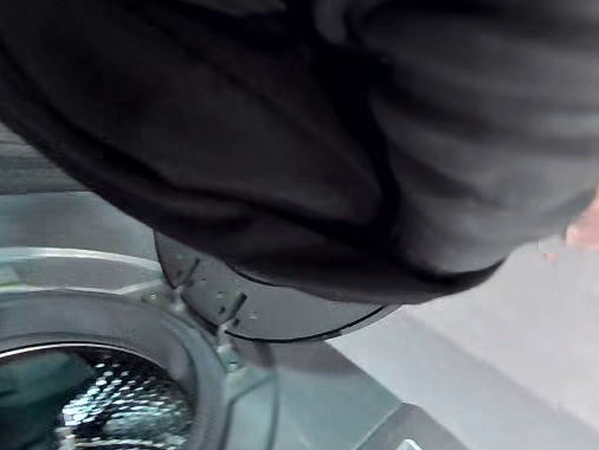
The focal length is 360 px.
Seen from the camera, the point at (324, 449) lies at a depth of 12 inches.
The distance from the camera to the point at (523, 140) is 3 inches.
Measured from the camera, the closer of the point at (201, 321) and the point at (419, 18) is the point at (419, 18).
Relative to the camera, the point at (32, 339) sits at a depth of 18 inches.
